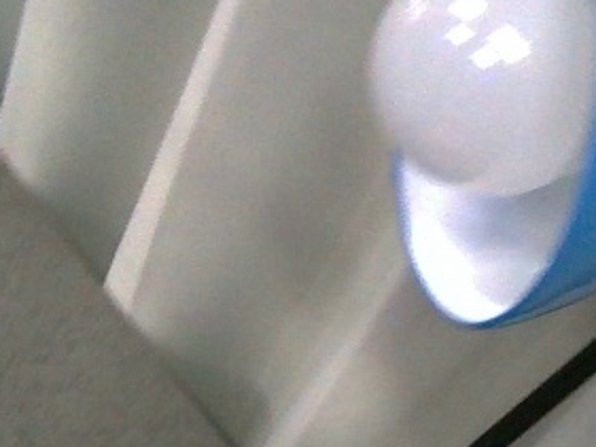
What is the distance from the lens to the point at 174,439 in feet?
1.669

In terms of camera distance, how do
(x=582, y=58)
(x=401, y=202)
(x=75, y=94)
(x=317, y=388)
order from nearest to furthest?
(x=582, y=58) < (x=401, y=202) < (x=317, y=388) < (x=75, y=94)

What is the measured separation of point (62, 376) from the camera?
0.512m

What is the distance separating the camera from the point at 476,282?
0.210m

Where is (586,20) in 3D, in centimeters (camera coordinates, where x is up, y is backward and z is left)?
(4.4, -17.8, -6.2)

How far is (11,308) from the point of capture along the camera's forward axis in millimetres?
536

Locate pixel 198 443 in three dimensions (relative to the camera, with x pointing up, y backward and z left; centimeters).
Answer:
(-13.3, -51.4, 5.9)

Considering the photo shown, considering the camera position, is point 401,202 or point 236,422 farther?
point 236,422

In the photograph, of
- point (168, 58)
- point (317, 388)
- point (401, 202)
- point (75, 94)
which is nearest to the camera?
point (401, 202)

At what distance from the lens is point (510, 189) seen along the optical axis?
193mm

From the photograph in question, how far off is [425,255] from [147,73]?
0.333m

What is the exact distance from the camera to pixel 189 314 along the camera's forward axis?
21.73 inches

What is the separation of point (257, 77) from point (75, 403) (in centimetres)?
21.5

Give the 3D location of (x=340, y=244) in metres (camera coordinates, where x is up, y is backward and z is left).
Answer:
(-0.013, -0.491, -0.025)

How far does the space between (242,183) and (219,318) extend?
0.107 meters

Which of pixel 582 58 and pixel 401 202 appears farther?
pixel 401 202

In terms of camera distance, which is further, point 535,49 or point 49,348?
point 49,348

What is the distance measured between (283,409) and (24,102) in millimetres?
260

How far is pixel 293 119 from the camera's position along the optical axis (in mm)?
455

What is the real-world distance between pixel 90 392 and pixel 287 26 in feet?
0.798

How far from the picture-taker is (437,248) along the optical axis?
0.750ft

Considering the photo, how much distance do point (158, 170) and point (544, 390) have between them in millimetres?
295

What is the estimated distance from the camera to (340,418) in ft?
1.469
